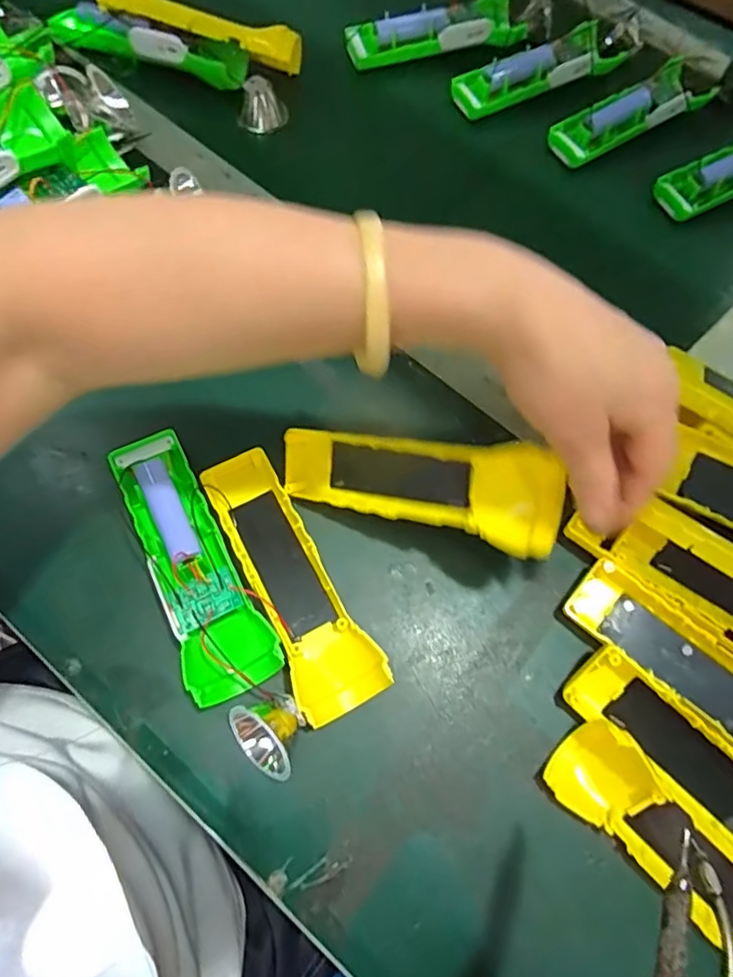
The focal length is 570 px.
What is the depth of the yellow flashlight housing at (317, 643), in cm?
34.3
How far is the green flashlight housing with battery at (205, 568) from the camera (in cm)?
33.2
